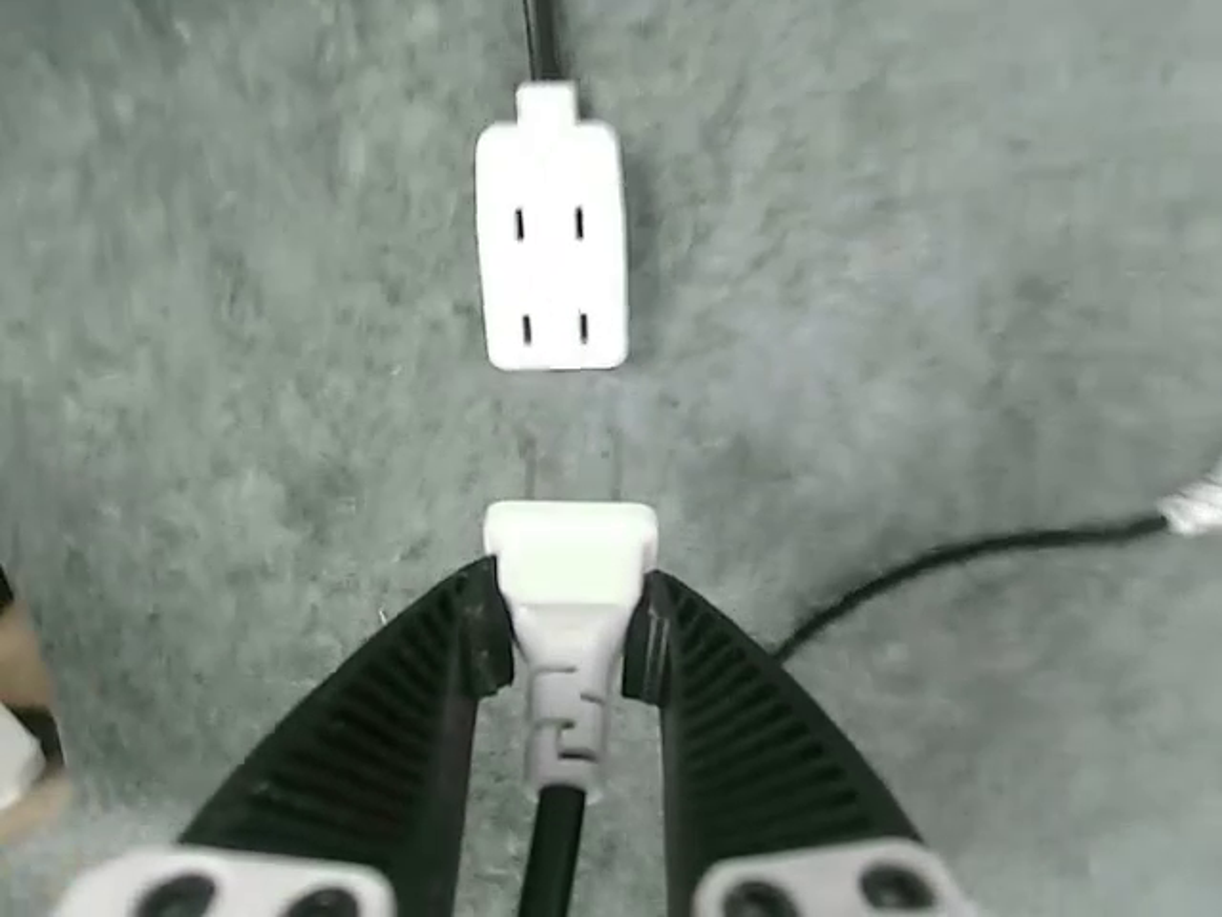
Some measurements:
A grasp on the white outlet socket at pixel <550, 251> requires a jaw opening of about 29 mm.
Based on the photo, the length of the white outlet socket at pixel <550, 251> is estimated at 55 mm.
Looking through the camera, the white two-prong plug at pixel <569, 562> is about 123 mm away.
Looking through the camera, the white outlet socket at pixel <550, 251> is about 172 mm away.
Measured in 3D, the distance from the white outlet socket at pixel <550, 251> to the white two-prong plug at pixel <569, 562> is 75 mm.
